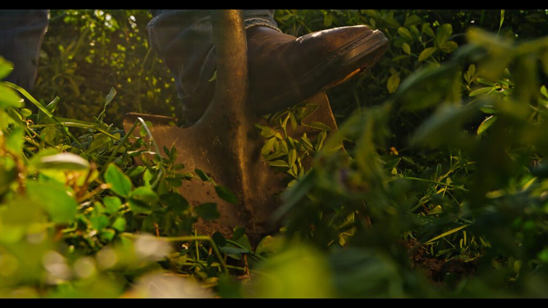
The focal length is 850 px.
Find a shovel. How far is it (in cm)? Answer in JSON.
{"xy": [230, 141], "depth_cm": 93.6}
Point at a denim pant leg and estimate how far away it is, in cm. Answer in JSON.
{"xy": [194, 48], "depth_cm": 109.0}
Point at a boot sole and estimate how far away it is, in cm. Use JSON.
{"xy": [332, 70], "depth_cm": 88.6}
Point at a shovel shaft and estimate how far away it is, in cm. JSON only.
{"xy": [230, 63], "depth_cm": 93.7}
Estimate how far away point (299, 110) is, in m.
0.946
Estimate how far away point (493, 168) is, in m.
0.507
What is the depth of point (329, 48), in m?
0.889
